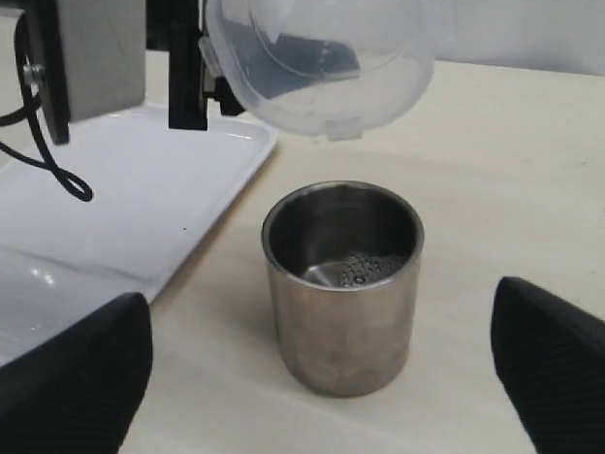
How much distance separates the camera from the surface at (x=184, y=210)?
357 mm

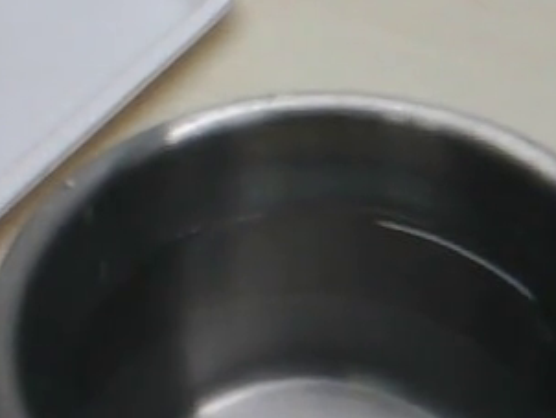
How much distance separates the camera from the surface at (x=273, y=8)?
305 mm

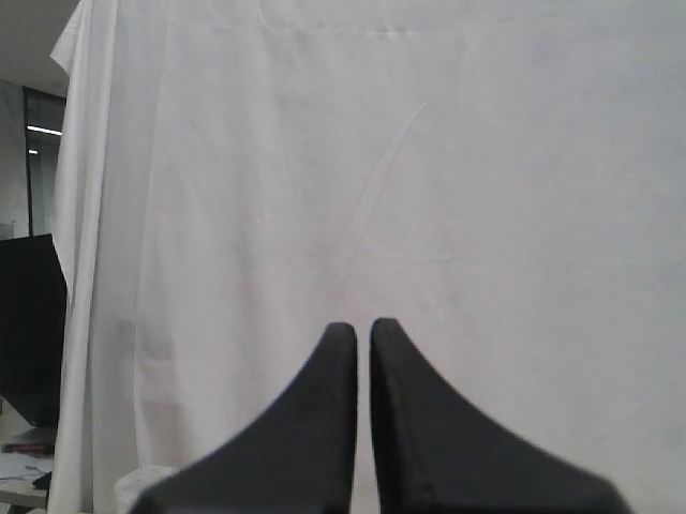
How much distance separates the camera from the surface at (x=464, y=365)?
748 mm

